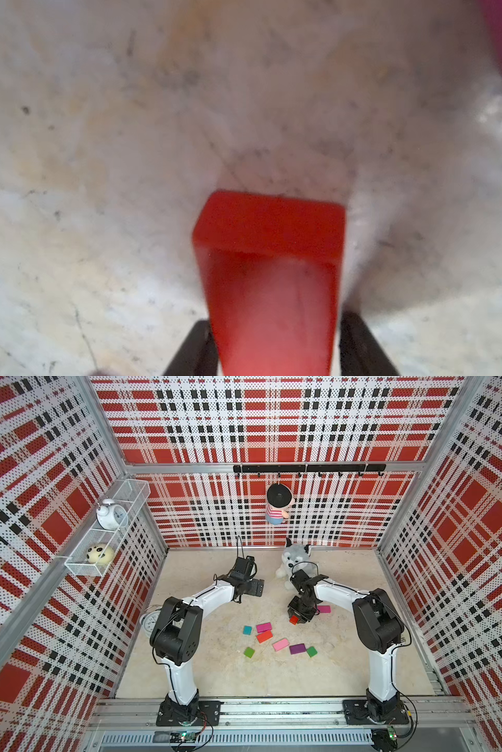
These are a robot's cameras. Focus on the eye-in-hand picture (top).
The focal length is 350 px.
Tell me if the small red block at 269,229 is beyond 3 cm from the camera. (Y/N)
Y
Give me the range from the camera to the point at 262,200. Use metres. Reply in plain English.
The estimated depth of the point at 262,200 from the camera is 0.078 m.
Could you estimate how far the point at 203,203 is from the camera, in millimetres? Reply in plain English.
The camera sees the point at 203,203 at a depth of 86 mm.
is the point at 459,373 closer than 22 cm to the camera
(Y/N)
Y
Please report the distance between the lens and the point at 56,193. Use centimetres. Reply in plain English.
In this image, the depth of the point at 56,193 is roughly 9.8 cm.
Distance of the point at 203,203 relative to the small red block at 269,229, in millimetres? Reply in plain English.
The real-world distance between the small red block at 269,229 and the point at 203,203 is approximately 21 mm.
